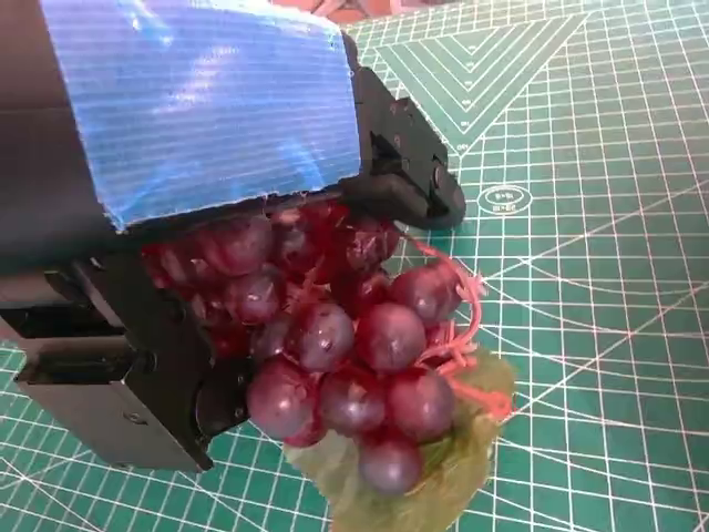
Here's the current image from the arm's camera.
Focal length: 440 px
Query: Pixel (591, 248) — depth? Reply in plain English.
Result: The depth is 0.152 metres.
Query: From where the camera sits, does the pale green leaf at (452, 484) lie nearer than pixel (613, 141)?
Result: yes
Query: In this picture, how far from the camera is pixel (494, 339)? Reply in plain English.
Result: It's about 0.142 metres away.
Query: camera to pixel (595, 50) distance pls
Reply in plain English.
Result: Close to 0.221 metres.
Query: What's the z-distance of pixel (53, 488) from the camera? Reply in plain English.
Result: Its depth is about 0.157 metres.
